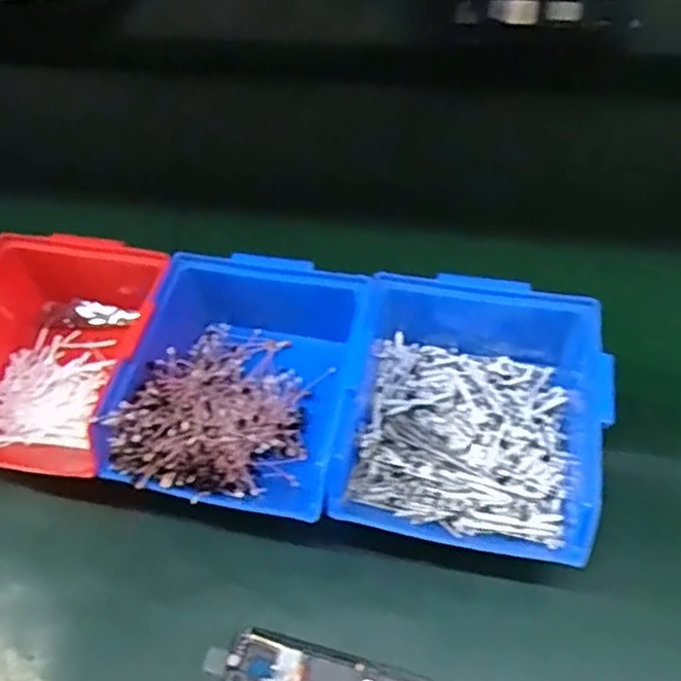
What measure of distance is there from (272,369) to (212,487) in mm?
91

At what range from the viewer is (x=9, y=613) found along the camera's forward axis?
38.0cm

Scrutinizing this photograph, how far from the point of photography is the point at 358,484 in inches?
14.86

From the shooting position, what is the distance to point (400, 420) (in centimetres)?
39.9

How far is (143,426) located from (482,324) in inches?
8.23

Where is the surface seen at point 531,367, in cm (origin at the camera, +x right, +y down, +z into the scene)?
(11.3, 1.6, 42.8)

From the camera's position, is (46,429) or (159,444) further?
(46,429)

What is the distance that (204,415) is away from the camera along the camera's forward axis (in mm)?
385

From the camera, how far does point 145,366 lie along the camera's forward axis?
1.278ft

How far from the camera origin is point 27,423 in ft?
1.393

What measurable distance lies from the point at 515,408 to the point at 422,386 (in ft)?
0.172

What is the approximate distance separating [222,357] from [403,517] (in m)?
0.148

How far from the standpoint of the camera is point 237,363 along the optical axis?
0.438 m

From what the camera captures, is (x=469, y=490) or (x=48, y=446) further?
(x=48, y=446)

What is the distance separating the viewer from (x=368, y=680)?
0.327 meters

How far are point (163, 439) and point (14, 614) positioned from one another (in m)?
0.125

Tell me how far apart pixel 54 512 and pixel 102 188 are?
0.600 meters

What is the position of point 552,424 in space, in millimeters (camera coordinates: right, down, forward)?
(114, 45, 392)

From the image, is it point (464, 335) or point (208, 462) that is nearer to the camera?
point (208, 462)

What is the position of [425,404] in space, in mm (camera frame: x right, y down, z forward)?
(47, 36, 401)

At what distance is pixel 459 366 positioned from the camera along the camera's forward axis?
0.425 metres
